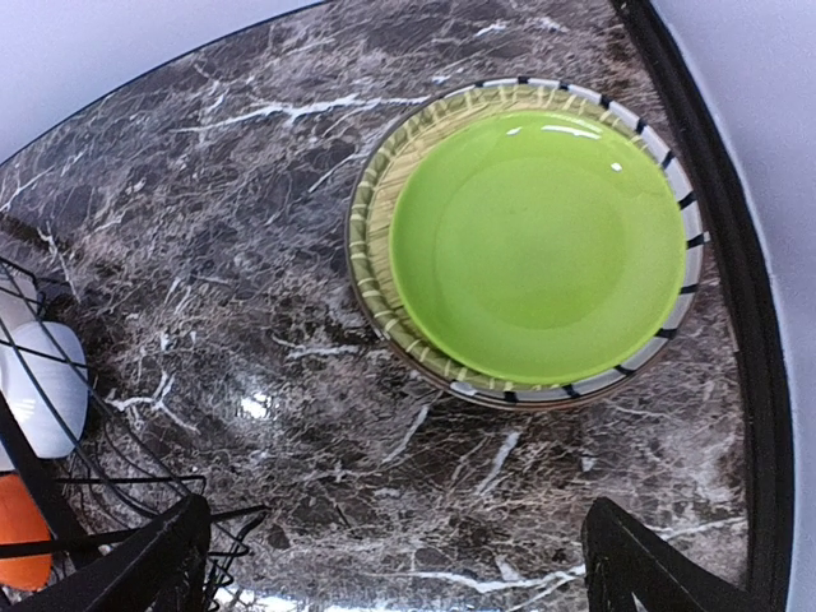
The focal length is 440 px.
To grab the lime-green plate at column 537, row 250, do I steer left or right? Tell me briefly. Confirmed: right.
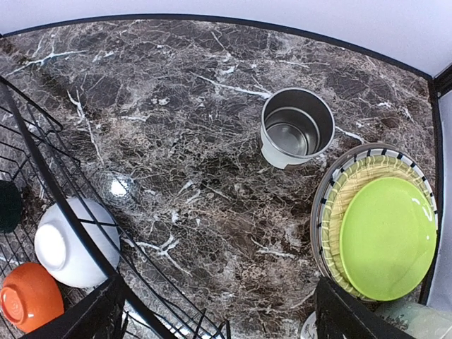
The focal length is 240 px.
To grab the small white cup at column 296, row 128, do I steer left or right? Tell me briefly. Confirmed: right.
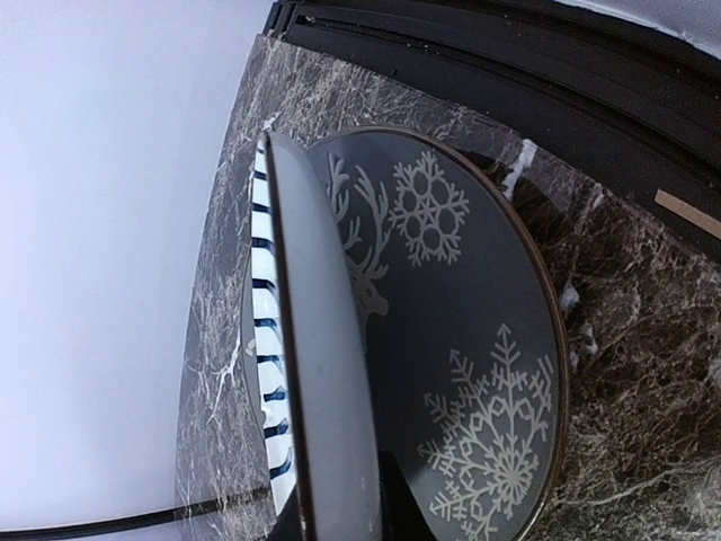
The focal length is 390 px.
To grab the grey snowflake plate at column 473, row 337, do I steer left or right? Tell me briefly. Confirmed: right.
